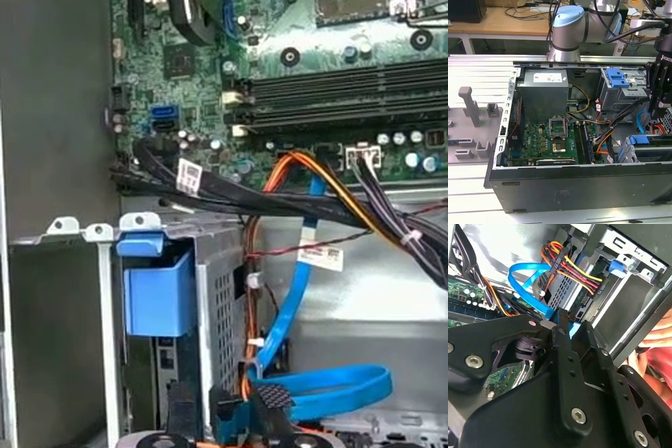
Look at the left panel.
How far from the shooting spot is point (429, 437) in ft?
1.058

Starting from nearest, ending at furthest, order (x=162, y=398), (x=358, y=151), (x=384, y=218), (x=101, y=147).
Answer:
(x=162, y=398), (x=384, y=218), (x=358, y=151), (x=101, y=147)

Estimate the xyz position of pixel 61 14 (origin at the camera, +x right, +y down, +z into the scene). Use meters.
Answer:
(-0.090, -0.116, 0.284)

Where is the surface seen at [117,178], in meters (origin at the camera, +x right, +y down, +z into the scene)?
(-0.065, -0.028, 0.322)

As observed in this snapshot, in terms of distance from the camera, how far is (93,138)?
1.061ft

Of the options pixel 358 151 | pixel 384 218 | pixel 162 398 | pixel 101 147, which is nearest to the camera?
pixel 162 398

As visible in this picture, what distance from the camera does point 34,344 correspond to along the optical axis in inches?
10.11

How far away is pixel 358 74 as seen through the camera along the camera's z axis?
0.312m

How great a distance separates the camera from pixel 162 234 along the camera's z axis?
208 mm

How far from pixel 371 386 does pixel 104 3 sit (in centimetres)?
28.7

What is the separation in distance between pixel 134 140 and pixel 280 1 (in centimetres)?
12.9

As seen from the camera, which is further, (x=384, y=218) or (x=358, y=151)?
(x=358, y=151)

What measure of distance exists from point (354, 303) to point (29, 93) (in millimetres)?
229

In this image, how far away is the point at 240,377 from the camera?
0.269 metres

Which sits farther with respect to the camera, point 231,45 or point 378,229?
point 231,45

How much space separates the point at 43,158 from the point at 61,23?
0.083 metres

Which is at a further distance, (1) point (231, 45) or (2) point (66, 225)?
(1) point (231, 45)

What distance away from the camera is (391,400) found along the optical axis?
0.343 metres

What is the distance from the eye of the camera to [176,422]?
13.7cm

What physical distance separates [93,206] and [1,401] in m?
0.136

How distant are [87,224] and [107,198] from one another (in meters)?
0.034

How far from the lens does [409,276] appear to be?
335mm

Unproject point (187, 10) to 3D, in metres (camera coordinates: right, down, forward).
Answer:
(-0.019, -0.112, 0.274)
